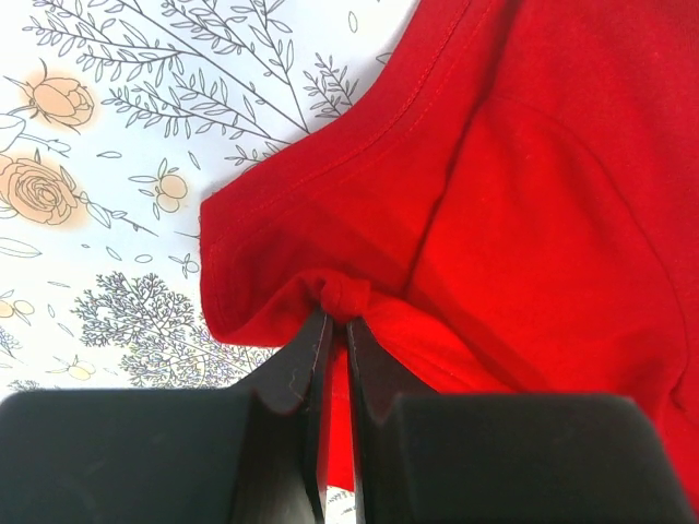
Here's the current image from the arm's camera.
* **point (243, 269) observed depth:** 171 mm.
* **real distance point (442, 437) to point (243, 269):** 147 mm.
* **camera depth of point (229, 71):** 142 mm.
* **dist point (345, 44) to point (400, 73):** 20 mm.
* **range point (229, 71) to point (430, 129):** 71 mm.
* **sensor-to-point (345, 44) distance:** 139 mm.
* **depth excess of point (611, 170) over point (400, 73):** 22 mm.
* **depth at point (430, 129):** 149 mm.
